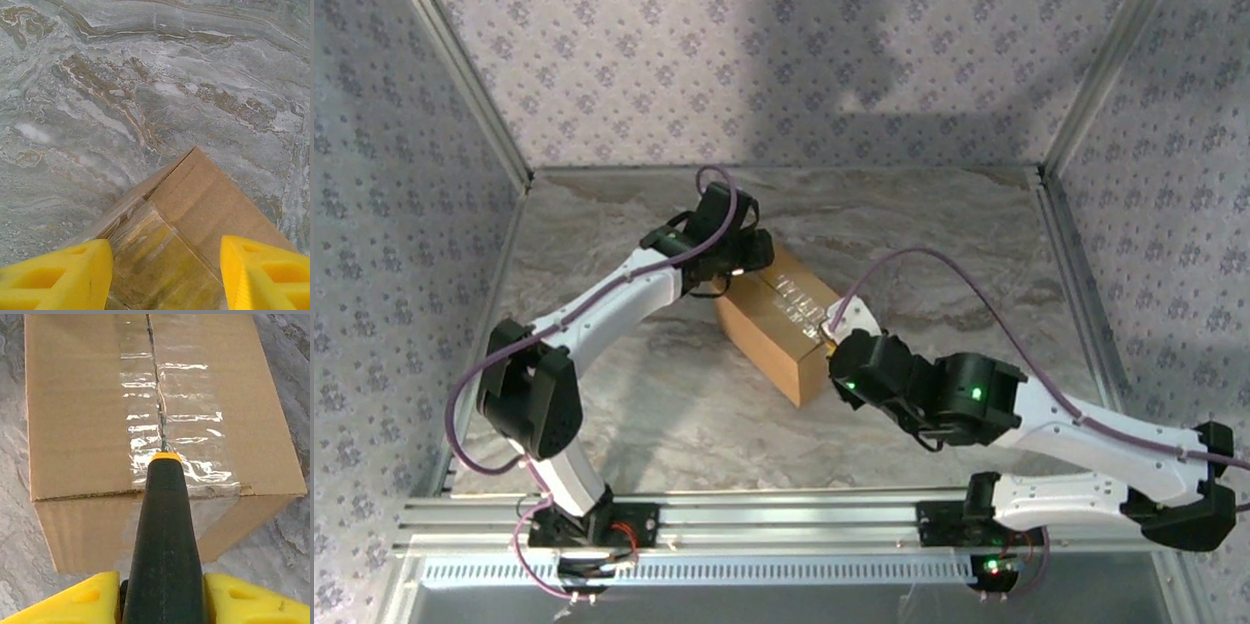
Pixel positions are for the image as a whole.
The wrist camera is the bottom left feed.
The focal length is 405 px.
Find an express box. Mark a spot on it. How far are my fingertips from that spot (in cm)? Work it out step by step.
Where the fingertips would meet: pixel (167, 599), depth ≈ 9.3 cm
Express box: pixel (84, 354), depth ≈ 19.9 cm
Ahead = object depth - fingertip depth = 19.9 - 9.3 = 10.6 cm
Right of the fingertips ≈ -4.0 cm
Down from the fingertips ≈ -8.1 cm
Distance = √(ahead² + right² + down²) = √(10.6² + (-4.0)² + (-8.1)²) = 13.9 cm
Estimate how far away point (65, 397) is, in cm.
18.6
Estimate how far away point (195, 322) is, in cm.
22.4
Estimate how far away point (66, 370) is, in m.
0.19
